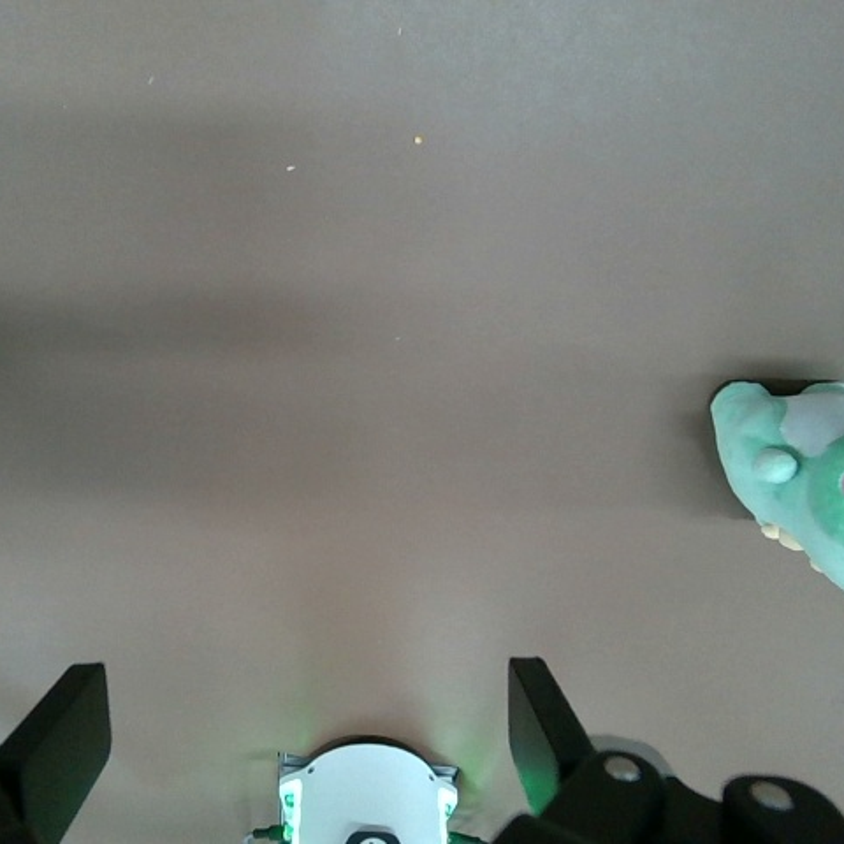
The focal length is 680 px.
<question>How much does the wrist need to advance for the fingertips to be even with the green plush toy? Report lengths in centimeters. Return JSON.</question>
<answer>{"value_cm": 24.6}</answer>
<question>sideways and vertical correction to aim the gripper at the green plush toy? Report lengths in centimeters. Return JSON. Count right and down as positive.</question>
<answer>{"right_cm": 29.5, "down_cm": -0.9}</answer>
